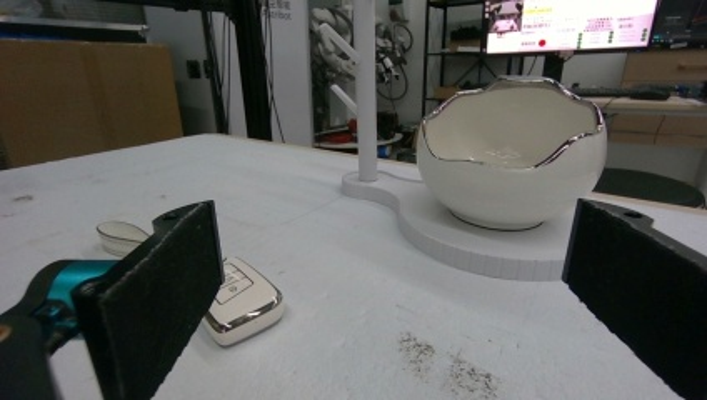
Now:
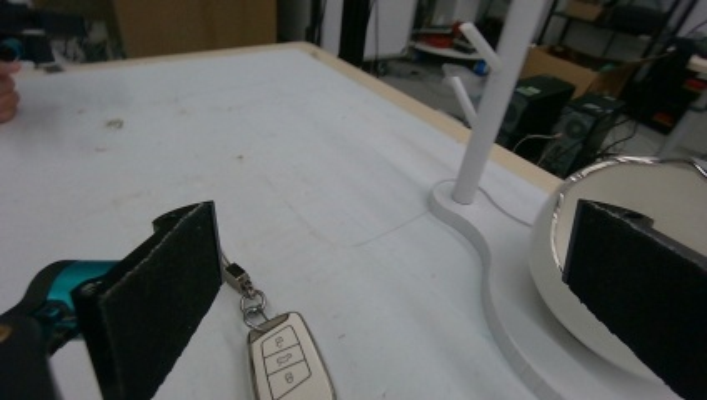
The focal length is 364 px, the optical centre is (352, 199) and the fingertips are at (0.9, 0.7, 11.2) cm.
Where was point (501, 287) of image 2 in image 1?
[411, 212]
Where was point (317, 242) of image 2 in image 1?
[247, 227]
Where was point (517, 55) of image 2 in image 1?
[369, 47]
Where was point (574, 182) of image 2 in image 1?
[435, 115]
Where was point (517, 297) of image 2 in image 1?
[427, 215]
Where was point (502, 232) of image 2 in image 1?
[405, 188]
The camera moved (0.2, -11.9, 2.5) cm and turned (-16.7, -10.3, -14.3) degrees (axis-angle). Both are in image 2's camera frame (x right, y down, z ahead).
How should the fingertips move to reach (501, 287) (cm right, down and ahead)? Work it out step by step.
In image 1: (411, 212)
Lens distortion: small
Corrected for the turn = (411, 212) rotated by (16.7, 10.3, 14.3) degrees = (492, 127)
Disparity in y = 127 − 287 = -160 px
Pixels from centre = 127 − 199 = -72 px
Depth = (focal length × move down − pixels from centre × move ahead) / disparity = (364 × (-11.9) − (-72) × 2.5) / (-160) = (-4331.6 − (-180)) / (-160) = -4151.6 / (-160) = 25.9 cm
Right of the camera = (x − centre x) × depth / focal length = (501 − 352) × 25.9 / 364 = 10.6 cm
Down from the camera = (y − centre y) × depth / focal length = (287 − 199) × 25.9 / 364 = 6.3 cm
Offset = (right, down, depth) − fingertips = (10.6, 6.3, 25.9) − (0.9, 0.7, 11.2) = (9.7, 5.6, 14.7) cm
Is that point where the fingertips would close? no
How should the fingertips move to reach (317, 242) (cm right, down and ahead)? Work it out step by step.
In image 1: (247, 227)
Lens distortion: small
Corrected for the turn = (247, 227) rotated by (16.7, 10.3, 14.3) degrees = (323, 102)
Disparity in y = 102 − 242 = -140 px
Pixels from centre = 102 − 199 = -97 px
Depth = (focal length × move down − pixels from centre × move ahead) / disparity = (364 × (-11.9) − (-97) × 2.5) / (-140) = (-4331.6 − (-242.5)) / (-140) = -4089.1 / (-140) = 29.2 cm
Right of the camera = (x − centre x) × depth / focal length = (317 − 352) × 29.2 / 364 = -2.8 cm
Down from the camera = (y − centre y) × depth / focal length = (242 − 199) × 29.2 / 364 = 3.4 cm
Offset = (right, down, depth) − fingertips = (-2.8, 3.4, 29.2) − (0.9, 0.7, 11.2) = (-3.7, 2.7, 18.0) cm
Is that point where the fingertips would close? no
